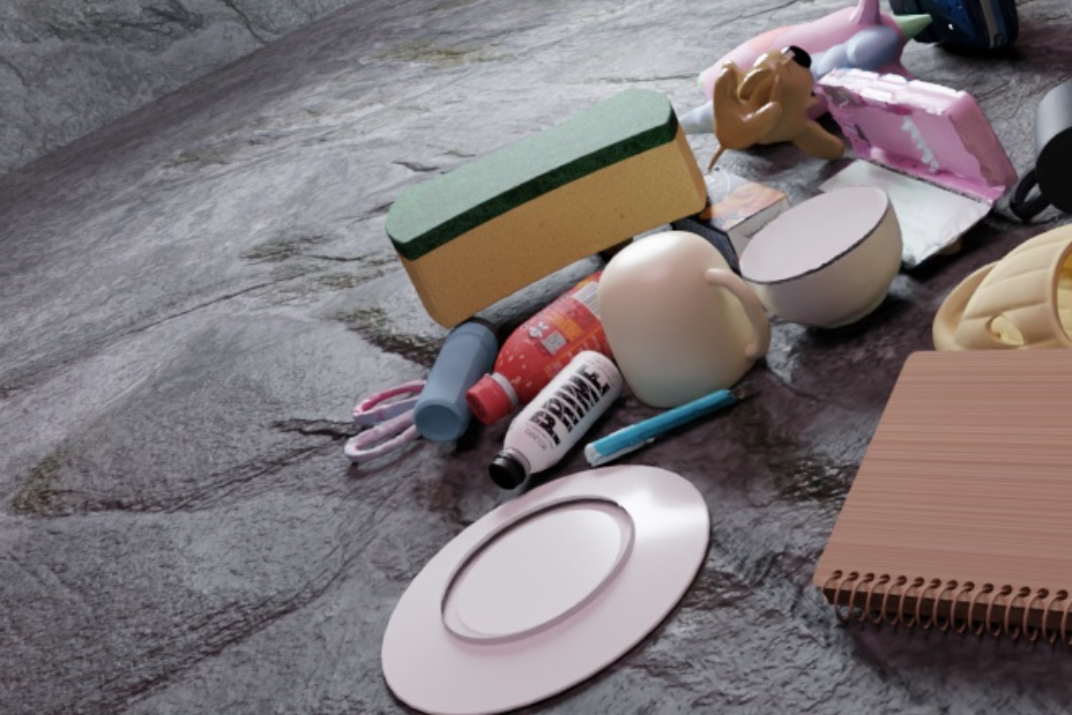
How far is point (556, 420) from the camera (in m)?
0.984
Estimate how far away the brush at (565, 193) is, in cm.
121.8
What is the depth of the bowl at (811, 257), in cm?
102.1
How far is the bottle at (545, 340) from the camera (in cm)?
107.6
